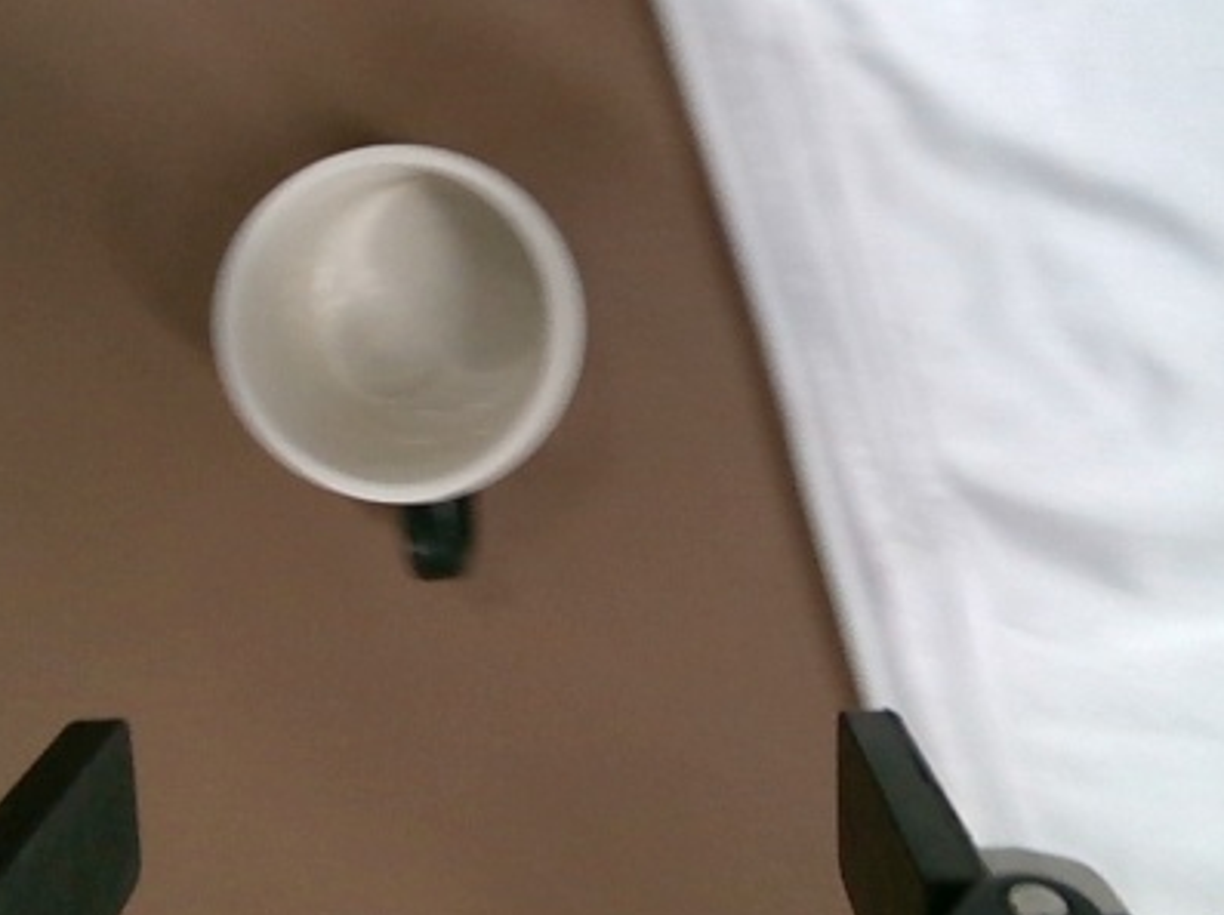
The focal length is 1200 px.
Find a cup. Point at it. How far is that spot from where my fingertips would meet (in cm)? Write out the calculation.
Where the fingertips would meet: pixel (490, 731), depth ~ 16.4 cm
Cup: pixel (399, 321), depth ~ 38.7 cm
Ahead = object depth - fingertip depth = 38.7 - 16.4 = 22.3 cm
Right of the fingertips ~ -4.4 cm
Down from the fingertips ~ -5.2 cm
Total distance = sqrt(ahead**2 + right**2 + down**2) = sqrt(22.3**2 + (-4.4)**2 + (-5.2)**2) = 23.3 cm
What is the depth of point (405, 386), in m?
0.388
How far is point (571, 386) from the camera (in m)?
0.394
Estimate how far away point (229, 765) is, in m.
0.400
